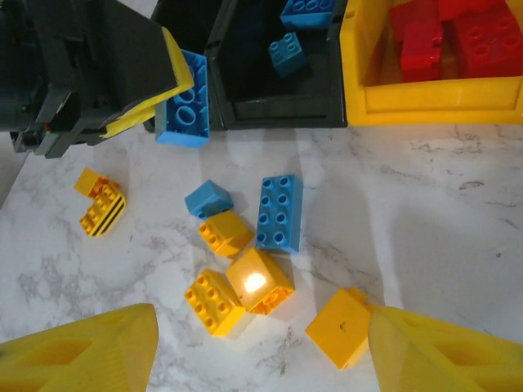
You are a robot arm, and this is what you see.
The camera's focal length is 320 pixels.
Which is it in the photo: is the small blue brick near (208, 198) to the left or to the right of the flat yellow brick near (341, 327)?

Left.

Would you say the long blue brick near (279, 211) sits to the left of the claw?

No.

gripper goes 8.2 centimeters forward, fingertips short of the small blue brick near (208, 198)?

Yes.

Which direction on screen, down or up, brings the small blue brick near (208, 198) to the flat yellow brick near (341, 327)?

Down.

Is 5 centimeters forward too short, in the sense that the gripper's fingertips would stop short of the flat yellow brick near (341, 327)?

Yes.

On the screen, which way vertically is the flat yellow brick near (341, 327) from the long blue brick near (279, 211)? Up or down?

Down.

